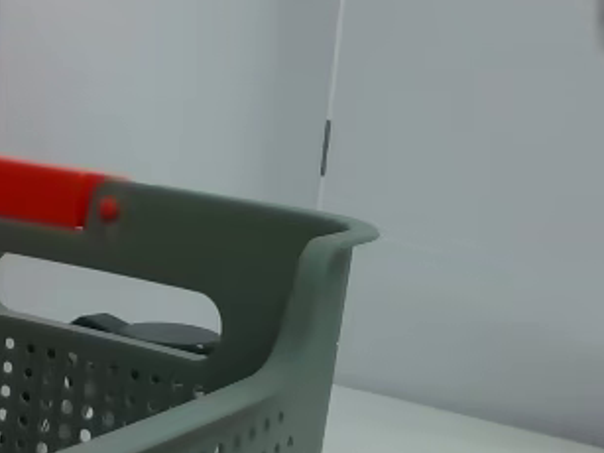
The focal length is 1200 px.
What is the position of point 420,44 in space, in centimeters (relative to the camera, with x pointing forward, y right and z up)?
(90.7, 8.7, 13.5)

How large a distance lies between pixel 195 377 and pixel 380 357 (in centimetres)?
50.7

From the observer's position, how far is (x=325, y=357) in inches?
14.88

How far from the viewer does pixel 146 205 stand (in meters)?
0.460

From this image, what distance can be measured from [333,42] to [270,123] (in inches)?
4.14

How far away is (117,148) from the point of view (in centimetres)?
69.1

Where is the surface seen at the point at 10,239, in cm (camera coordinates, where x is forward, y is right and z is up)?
(48.4, -11.9, -0.5)

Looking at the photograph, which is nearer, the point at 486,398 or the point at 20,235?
the point at 20,235

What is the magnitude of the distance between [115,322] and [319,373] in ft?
0.630

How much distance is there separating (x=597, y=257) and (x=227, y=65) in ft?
0.999

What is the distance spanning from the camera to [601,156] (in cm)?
86.9

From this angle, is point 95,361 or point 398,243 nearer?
point 95,361

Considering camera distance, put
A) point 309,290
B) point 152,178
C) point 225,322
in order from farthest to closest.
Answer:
point 152,178, point 225,322, point 309,290

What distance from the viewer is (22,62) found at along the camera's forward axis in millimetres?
607

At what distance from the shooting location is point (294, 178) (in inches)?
35.33

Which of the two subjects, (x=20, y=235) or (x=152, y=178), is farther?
(x=152, y=178)

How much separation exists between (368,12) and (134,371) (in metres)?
0.516

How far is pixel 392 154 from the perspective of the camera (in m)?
0.924

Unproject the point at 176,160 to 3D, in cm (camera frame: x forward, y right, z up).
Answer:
(74.9, -7.9, 4.1)

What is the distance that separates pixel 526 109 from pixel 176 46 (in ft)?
0.939

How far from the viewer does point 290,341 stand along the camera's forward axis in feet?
1.124

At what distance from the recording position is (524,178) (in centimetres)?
89.0

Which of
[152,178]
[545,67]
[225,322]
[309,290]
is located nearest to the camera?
[309,290]
